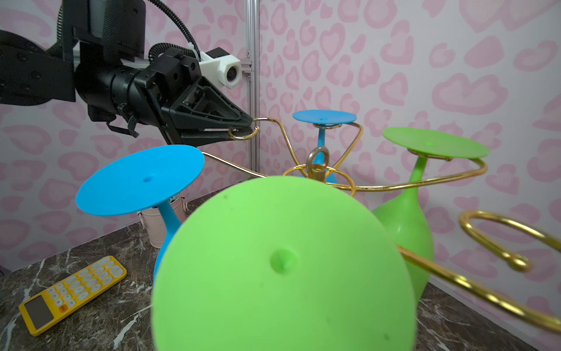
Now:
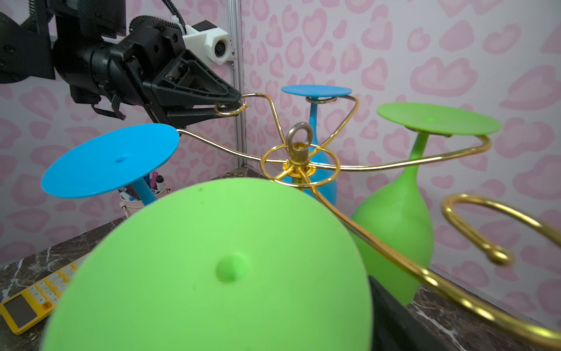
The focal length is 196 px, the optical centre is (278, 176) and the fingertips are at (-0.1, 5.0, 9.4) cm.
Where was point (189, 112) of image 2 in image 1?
[202, 134]
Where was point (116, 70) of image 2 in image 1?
[136, 94]
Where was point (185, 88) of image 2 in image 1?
[201, 113]
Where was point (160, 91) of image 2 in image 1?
[178, 116]
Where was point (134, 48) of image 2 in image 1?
[156, 77]
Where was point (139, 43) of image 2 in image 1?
[160, 72]
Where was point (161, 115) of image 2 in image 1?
[175, 137]
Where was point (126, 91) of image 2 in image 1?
[142, 112]
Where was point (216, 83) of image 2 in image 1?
[229, 108]
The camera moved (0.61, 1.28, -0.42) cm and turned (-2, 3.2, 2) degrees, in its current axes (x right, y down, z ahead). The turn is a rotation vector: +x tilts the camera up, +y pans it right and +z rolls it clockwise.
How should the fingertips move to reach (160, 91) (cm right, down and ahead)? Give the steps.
In image 1: (178, 116)
Lens distortion: small, but non-square pixels can throw off triangulation
Estimated depth: about 18.9 cm
Right of the camera: about -11.4 cm
Down from the camera: about -7.7 cm
From the fingertips = (right, down, depth) - fingertips = (-11.4, -7.7, 18.9) - (-0.1, 5.0, 9.4) = (-11.3, -12.7, 9.5) cm
Between the fingers? no
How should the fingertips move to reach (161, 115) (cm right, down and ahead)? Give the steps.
In image 1: (175, 137)
Lens distortion: small, but non-square pixels can throw off triangulation
Estimated depth: about 21.4 cm
Right of the camera: about -12.8 cm
Down from the camera: about -6.2 cm
From the fingertips = (right, down, depth) - fingertips = (-12.8, -6.2, 21.4) - (-0.1, 5.0, 9.4) = (-12.7, -11.2, 12.0) cm
Between the fingers? no
